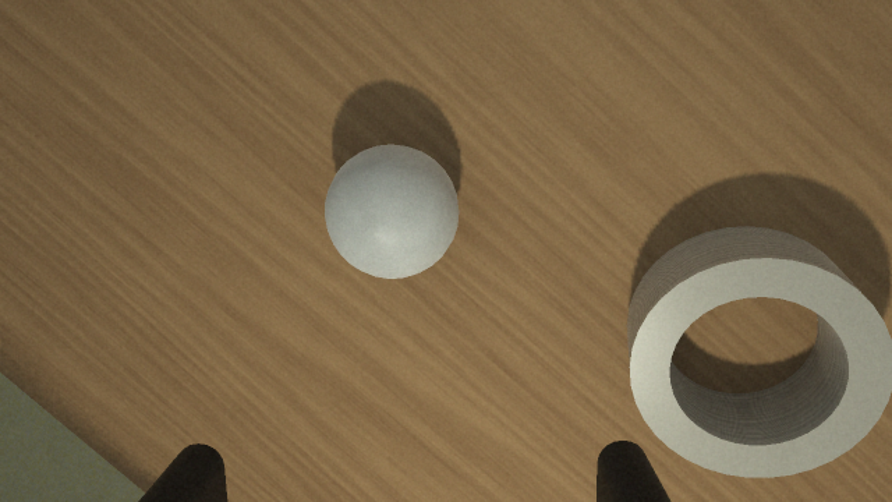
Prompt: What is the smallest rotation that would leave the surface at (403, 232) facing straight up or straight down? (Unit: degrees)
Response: 25 degrees

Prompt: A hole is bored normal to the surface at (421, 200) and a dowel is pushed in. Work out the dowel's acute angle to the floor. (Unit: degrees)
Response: 41 degrees

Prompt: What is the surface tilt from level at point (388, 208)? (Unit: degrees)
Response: 23 degrees

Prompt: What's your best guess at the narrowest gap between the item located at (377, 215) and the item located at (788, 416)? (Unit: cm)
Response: 10cm

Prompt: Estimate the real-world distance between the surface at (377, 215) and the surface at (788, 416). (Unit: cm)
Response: 22cm

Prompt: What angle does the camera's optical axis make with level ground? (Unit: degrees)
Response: 67 degrees

